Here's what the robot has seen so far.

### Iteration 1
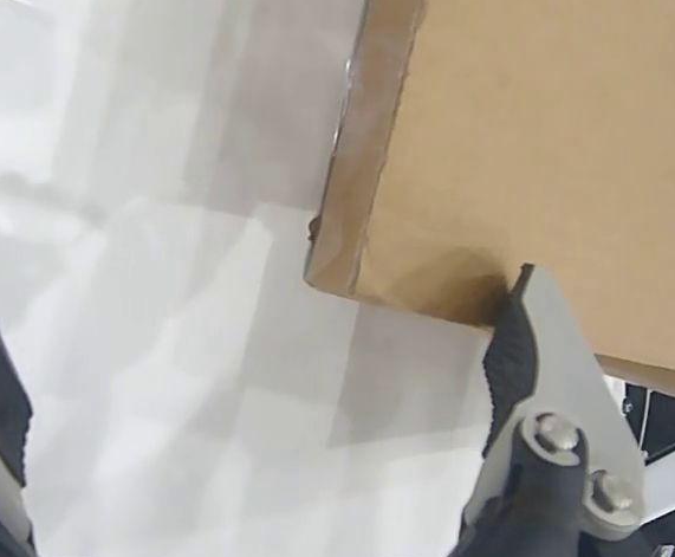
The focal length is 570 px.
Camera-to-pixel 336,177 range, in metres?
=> 0.267 metres
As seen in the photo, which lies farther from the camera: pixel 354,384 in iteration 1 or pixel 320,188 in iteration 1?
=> pixel 354,384 in iteration 1
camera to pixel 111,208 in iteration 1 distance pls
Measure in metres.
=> 0.191 metres

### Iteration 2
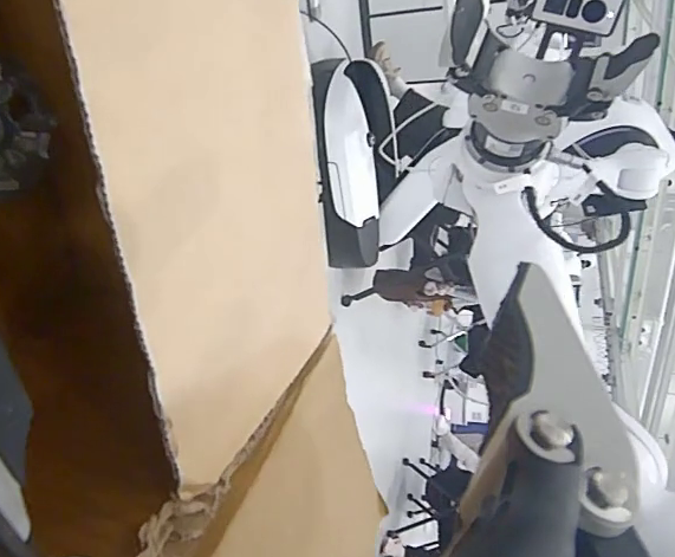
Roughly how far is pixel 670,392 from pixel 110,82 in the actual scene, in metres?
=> 8.099 metres
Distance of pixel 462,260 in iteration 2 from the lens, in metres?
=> 2.741 metres
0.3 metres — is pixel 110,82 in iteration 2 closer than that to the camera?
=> yes

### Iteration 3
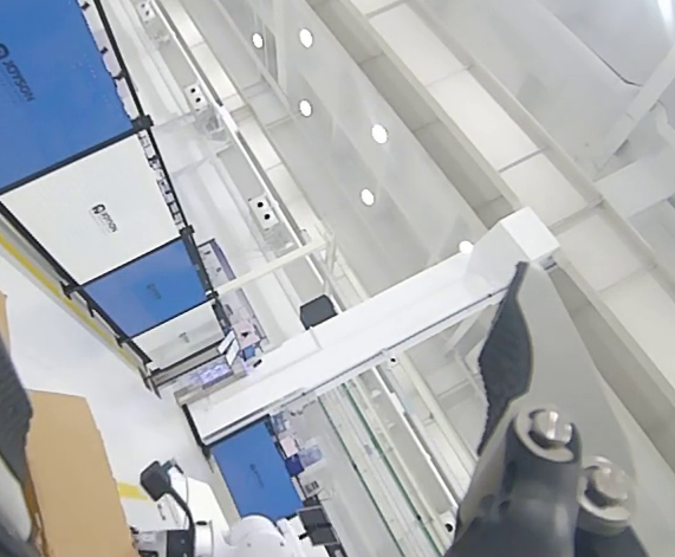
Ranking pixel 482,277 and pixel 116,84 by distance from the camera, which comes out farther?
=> pixel 482,277
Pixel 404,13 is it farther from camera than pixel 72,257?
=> yes
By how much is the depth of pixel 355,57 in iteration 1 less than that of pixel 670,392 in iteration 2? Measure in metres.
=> 6.867 metres
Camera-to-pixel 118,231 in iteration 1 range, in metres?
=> 0.195 metres

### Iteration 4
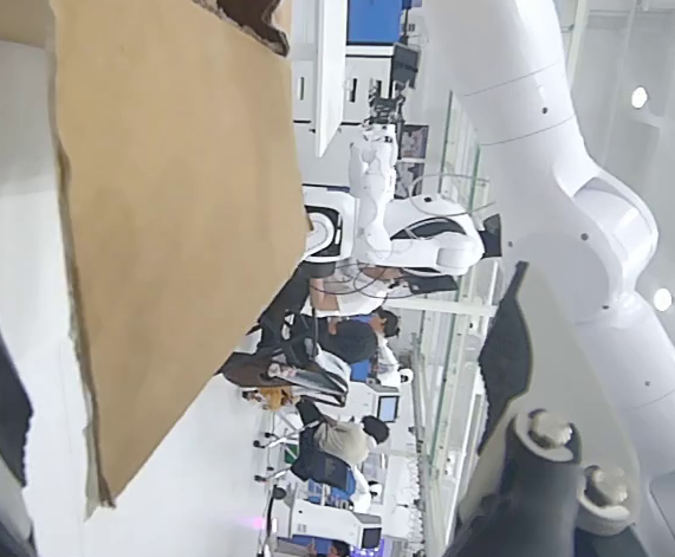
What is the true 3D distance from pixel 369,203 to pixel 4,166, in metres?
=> 1.673 metres
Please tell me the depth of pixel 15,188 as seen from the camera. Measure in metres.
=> 0.332 metres
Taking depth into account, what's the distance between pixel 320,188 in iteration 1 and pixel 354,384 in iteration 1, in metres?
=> 0.114 metres
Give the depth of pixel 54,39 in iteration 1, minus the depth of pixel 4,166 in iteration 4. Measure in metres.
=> -0.154 metres

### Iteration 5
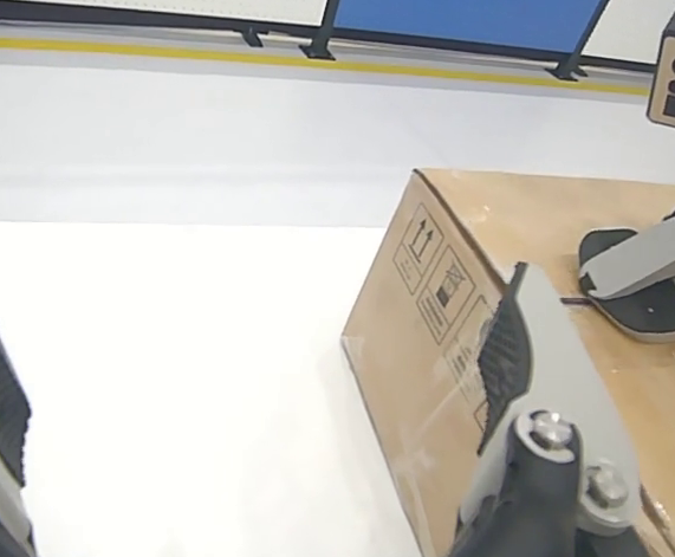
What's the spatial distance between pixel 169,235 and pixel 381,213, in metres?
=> 1.324 metres
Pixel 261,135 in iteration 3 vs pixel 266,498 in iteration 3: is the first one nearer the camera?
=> no
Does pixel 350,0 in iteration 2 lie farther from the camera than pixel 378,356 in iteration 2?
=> no
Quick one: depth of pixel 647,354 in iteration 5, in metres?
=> 0.272 metres
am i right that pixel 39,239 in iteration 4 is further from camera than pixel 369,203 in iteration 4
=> no
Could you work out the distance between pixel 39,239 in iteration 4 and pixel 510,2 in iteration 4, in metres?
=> 0.400 metres
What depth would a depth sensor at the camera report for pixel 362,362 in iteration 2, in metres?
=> 3.540 metres
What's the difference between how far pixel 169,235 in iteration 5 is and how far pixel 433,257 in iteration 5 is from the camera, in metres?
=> 0.154 metres
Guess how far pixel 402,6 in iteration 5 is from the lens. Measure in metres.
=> 2.618 metres
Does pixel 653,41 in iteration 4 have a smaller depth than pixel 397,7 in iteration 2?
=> no
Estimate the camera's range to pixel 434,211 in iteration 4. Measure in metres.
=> 2.088 metres
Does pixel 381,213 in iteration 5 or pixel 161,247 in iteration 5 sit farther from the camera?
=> pixel 381,213 in iteration 5
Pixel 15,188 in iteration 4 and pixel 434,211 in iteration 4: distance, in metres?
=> 1.847 metres
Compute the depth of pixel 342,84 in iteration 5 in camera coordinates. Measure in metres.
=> 2.406 metres
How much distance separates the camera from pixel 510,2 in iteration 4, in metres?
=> 0.453 metres
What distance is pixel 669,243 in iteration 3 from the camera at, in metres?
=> 7.626 metres
